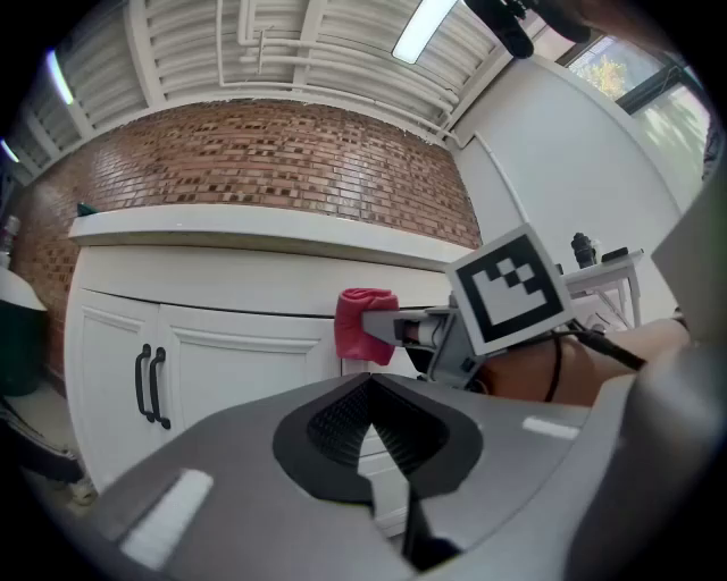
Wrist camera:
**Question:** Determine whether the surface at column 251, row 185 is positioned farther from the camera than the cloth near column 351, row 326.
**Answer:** Yes.

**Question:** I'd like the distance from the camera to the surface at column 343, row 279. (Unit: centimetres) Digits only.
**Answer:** 27.1

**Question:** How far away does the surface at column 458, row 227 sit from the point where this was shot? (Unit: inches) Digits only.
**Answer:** 44.7

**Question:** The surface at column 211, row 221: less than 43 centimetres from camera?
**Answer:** Yes.

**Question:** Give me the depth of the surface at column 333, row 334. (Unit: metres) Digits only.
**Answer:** 0.245

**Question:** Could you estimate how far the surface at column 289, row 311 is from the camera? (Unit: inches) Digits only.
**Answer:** 9.2

